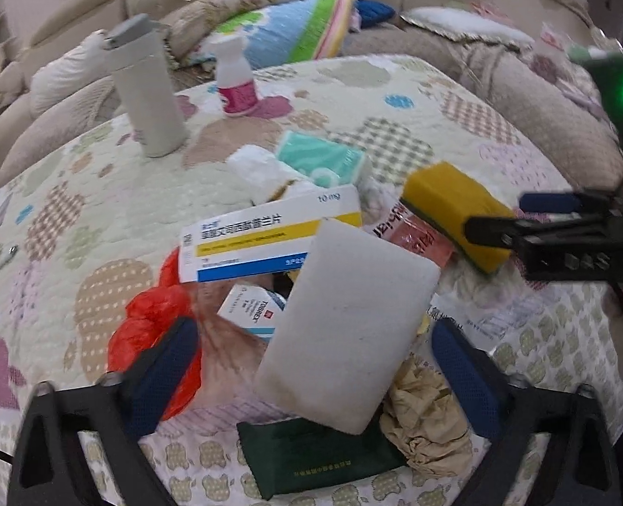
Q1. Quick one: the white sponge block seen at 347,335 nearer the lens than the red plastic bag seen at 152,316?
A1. yes

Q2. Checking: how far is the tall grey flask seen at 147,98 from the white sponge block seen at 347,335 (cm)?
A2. around 30.3 cm

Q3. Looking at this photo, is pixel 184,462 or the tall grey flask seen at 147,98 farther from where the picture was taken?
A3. the tall grey flask seen at 147,98

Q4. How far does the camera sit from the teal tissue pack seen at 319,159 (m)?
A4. around 0.211 m

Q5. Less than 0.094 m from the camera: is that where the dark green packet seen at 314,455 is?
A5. no

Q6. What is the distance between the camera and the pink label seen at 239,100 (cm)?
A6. around 31.4 cm

